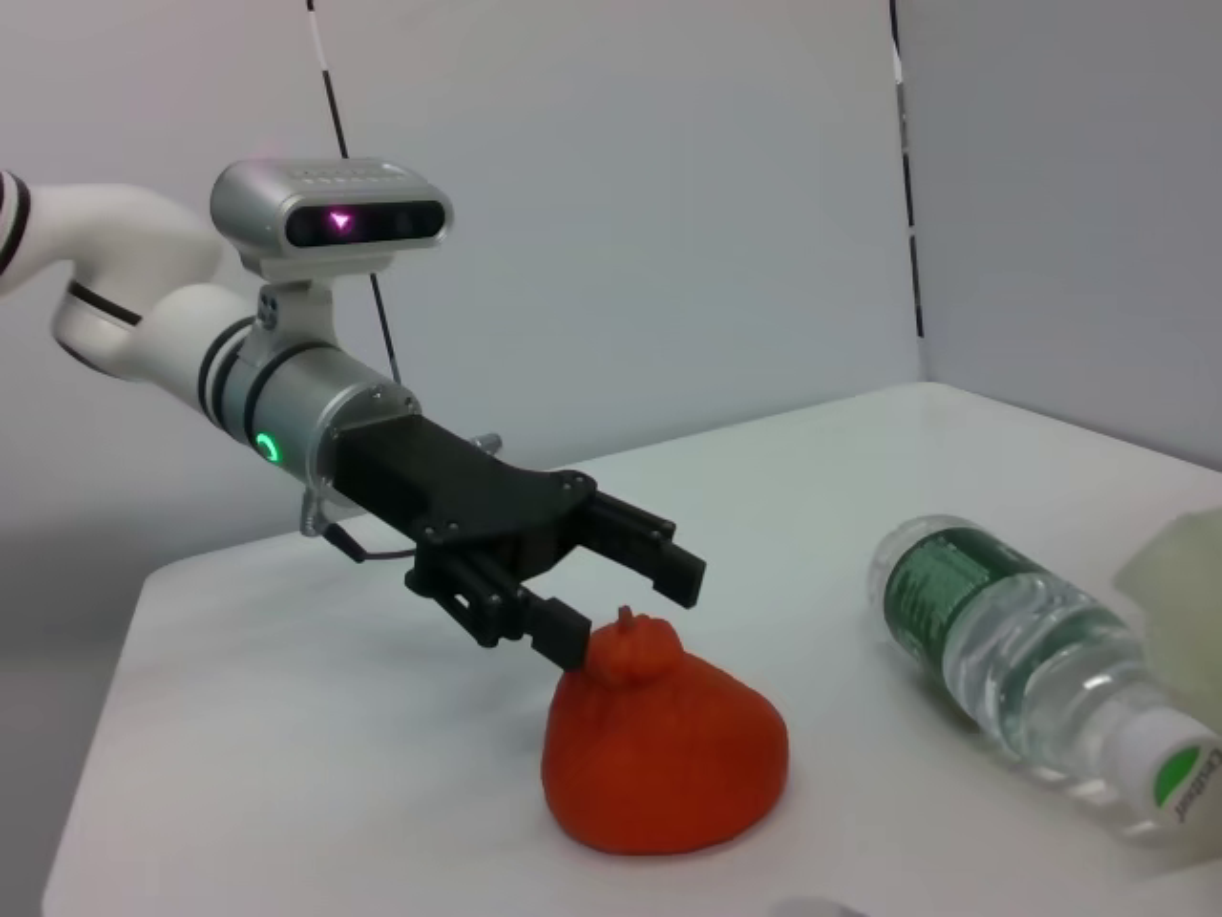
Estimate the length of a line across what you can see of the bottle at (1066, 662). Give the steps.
Physical size ≈ 5.8 cm
Opposite edges: (1003, 746), (1106, 609)
Size in the image = √((1106 - 1003)² + (746 - 609)²) = 171 px
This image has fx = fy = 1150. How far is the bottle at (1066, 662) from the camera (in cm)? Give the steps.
Distance from the camera = focal length · physical size / size in the image = 1150 · 5.8 / 171 = 39.0 cm
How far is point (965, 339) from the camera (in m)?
0.86
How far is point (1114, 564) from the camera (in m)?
0.56
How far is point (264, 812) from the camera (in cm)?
47.0
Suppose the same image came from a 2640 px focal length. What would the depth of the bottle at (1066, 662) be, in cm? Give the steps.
Distance from the camera = focal length · physical size / size in the image = 2640 · 5.8 / 171 = 89.5 cm
